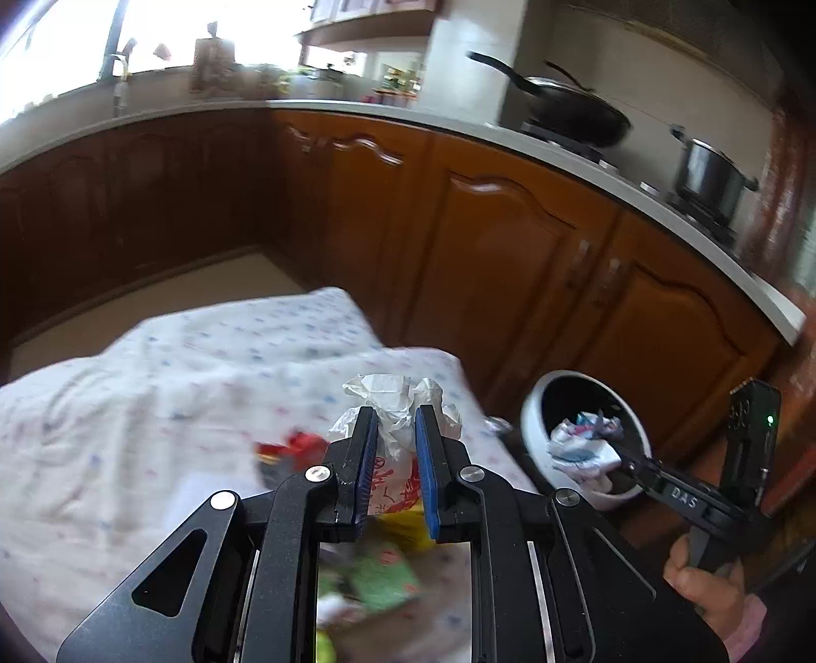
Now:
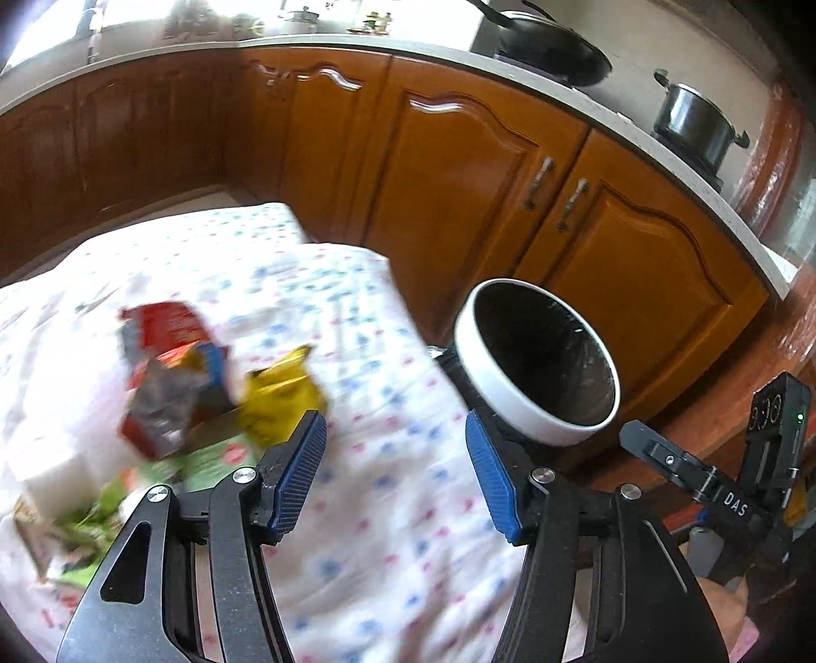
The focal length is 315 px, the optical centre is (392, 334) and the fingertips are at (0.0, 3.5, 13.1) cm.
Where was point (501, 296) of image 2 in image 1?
[564, 388]
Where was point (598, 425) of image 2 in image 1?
[633, 489]
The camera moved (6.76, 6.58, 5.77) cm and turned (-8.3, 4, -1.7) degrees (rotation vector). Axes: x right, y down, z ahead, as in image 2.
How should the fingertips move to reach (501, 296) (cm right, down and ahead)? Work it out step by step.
Same point in image 1: (564, 388)
Lens distortion: too large to triangulate
Depth by eye ~ 35.2 cm
Right of the camera ~ 12.7 cm
Down from the camera ~ -4.6 cm
Offset = (right, down, depth) - fingertips = (12.7, -4.6, 35.2) - (0.0, 3.5, 13.1) = (12.7, -8.1, 22.1) cm
Is that point where the fingertips would close? no
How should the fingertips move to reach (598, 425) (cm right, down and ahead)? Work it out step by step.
Same point in image 1: (633, 489)
Lens distortion: too large to triangulate
Depth by eye ~ 23.1 cm
Right of the camera ~ 18.6 cm
Down from the camera ~ 8.1 cm
Offset = (right, down, depth) - fingertips = (18.6, 8.1, 23.1) - (0.0, 3.5, 13.1) = (18.6, 4.6, 10.0) cm
Is that point where the fingertips would close? no
